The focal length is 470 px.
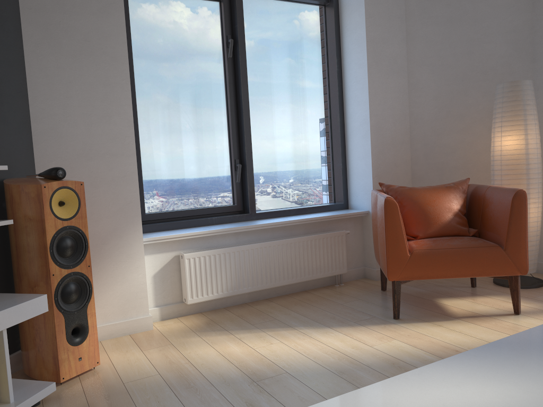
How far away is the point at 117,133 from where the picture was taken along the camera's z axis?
2966 mm

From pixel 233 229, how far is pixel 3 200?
1.49 m

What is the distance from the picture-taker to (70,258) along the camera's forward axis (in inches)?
94.1

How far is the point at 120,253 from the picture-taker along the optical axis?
118 inches

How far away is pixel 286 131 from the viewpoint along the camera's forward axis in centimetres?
410

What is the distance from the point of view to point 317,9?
4.20 m

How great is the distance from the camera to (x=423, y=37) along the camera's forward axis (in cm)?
406

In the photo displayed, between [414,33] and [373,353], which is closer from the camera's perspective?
[373,353]

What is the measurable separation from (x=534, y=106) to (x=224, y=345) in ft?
9.20

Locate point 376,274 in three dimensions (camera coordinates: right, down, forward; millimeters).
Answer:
(895, 610, 4021)

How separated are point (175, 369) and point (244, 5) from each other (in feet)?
9.42

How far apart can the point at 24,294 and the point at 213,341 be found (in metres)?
1.11

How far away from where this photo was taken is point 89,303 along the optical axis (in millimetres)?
2459

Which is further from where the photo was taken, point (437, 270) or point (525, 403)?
point (437, 270)

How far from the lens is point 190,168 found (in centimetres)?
369

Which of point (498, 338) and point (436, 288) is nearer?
point (498, 338)

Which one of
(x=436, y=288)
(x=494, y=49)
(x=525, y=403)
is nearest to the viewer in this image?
(x=525, y=403)

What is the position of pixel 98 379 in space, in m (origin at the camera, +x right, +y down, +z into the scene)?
(-0.88, 0.89, 2.39)

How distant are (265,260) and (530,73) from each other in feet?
8.71

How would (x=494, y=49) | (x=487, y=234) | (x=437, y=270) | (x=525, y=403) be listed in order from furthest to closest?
(x=494, y=49)
(x=487, y=234)
(x=437, y=270)
(x=525, y=403)

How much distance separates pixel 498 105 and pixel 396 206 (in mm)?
1362

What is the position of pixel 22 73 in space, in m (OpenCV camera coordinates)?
(-1.42, -0.74, 2.68)

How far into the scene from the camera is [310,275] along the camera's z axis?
376 centimetres
